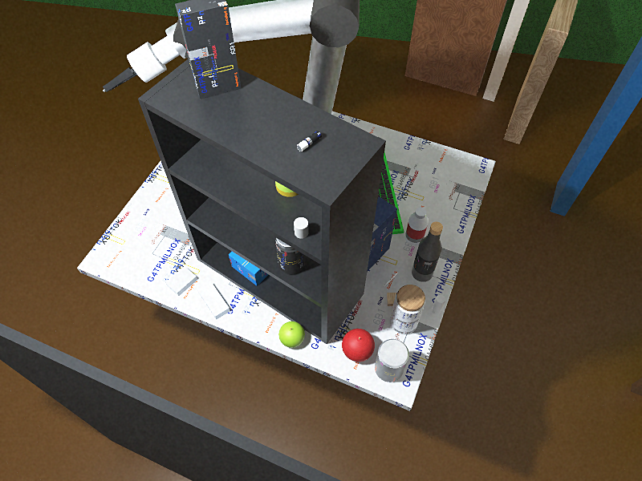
[request] Which would the camera see as farther away: the block at (213, 300) or the battery at (309, 141)?
[reply] Looks like the block.
[request] Which would the camera see as farther away: the point at (32, 299) or the point at (200, 204)?
[reply] Looks like the point at (32, 299).
[request] Which would the camera see as farther away: the jar at (407, 309) or the box at (209, 46)?
[reply] Looks like the jar.
[request] Which would the camera see as farther away: the point at (286, 139) or the point at (552, 31)?
[reply] Looks like the point at (552, 31).
